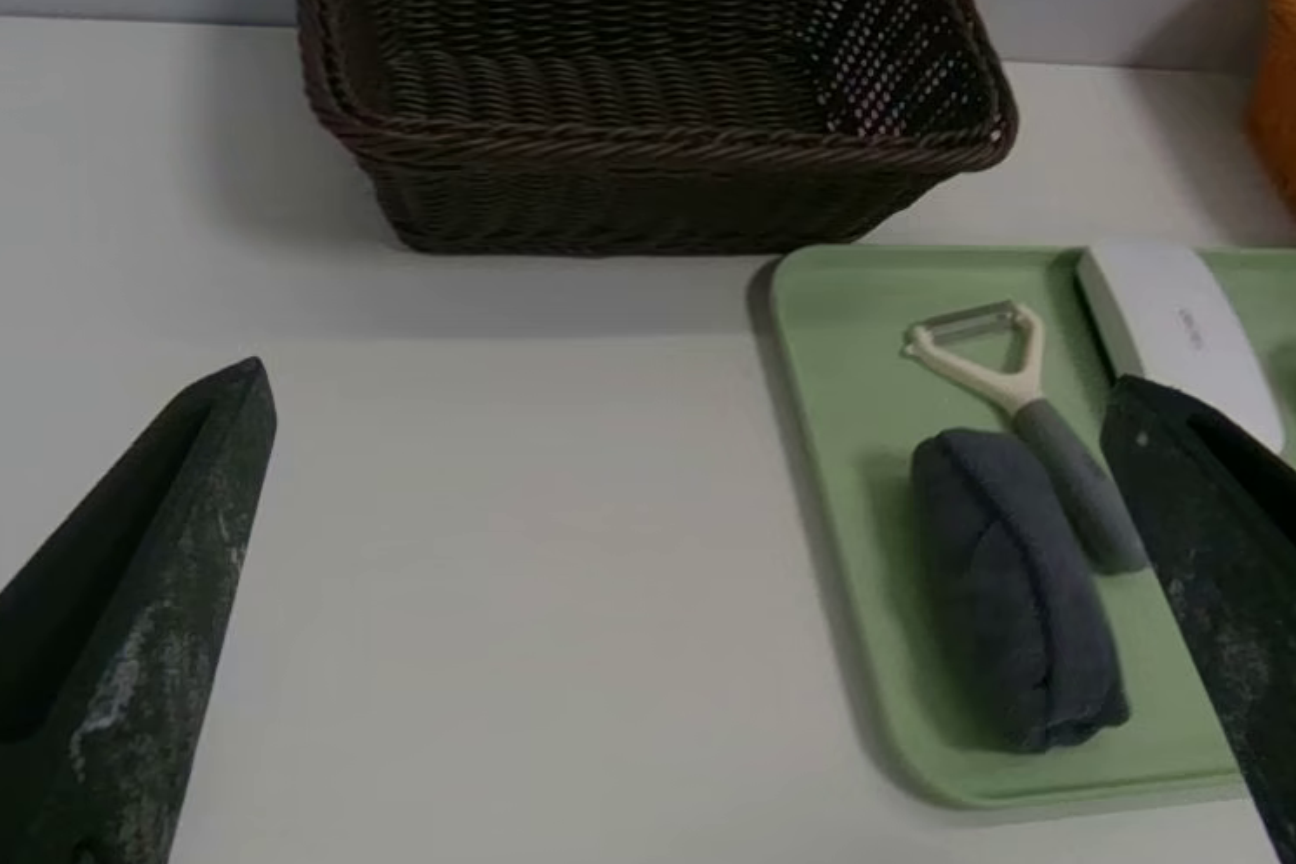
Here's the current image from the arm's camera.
Q: Hit the peeler sideways toward the farthest side edge of the frame. Which way is that, left or right?
A: Left.
Q: If the green tray seen at (851, 292) were pushed sideways toward the image's nearest edge, would it go left or right?
A: Right.
